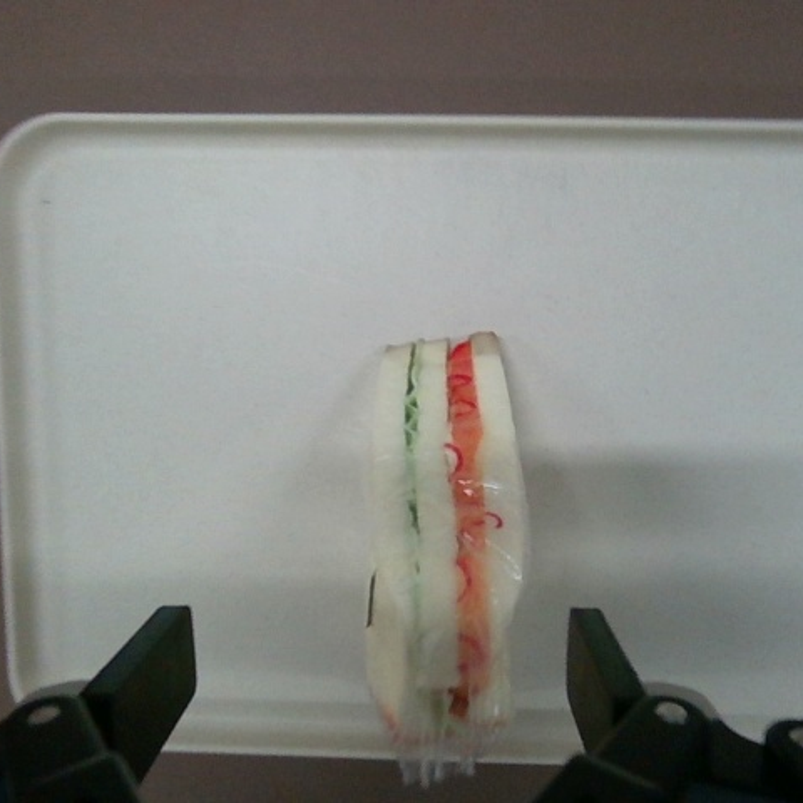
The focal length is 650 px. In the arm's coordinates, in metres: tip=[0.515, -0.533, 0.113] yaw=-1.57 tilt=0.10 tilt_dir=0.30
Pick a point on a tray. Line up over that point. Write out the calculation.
Tray: at (144, 335)
Going straight down, the gripper lands at: (398, 569)
Error right in the image ≈ -0.110 m
Error up in the image ≈ 0.076 m
Image right, in the arm's axes = (cos(yaw), sin(yaw)) = (cos(-1.57), sin(-1.57)) = (0.001, -1.000)
Image up, in the arm's axes = (-sin(yaw), cos(yaw)) = (1.000, 0.001)
Move = error right × image right + error up × image up = -0.110 × (0.001, -1.000) + 0.076 × (1.000, 0.001) = (0.076, 0.110) m
New position = tip + move = (0.515, -0.533) + (0.076, 0.110) = (0.591, -0.423) m
Distance to move = √(0.076² + 0.110²) = 0.134 m
Lined up already (within 0.02 m)? 0.134 ≥ 0.02, so no
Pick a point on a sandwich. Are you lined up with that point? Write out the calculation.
Sandwich: at (447, 559)
Going straight down, the gripper lands at: (398, 569)
Error right in the image ≈ 0.016 m
Error up in the image ≈ 0.002 m
Image right, in the arm's axes = (cos(yaw), sin(yaw)) = (cos(-1.57), sin(-1.57)) = (0.001, -1.000)
Image up, in the arm's axes = (-sin(yaw), cos(yaw)) = (1.000, 0.001)
Move = error right × image right + error up × image up = 0.016 × (0.001, -1.000) + 0.002 × (1.000, 0.001) = (0.002, -0.016) m
New position = tip + move = (0.515, -0.533) + (0.002, -0.016) = (0.517, -0.549) m
Distance to move = √(0.002² + (-0.016)²) = 0.016 m
Lined up (within 0.02 m)? 0.016 < 0.02, so yes
